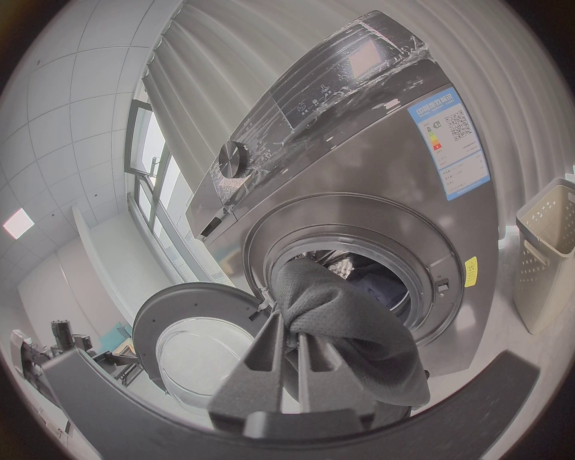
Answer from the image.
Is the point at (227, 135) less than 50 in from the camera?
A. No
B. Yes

B

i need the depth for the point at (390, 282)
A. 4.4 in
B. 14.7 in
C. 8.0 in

B

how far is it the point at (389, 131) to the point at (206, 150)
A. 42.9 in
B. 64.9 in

A

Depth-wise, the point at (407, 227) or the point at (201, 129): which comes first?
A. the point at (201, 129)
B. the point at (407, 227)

B

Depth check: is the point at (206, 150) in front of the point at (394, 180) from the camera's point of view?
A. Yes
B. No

B

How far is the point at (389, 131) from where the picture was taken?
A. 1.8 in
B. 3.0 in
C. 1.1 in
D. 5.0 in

D

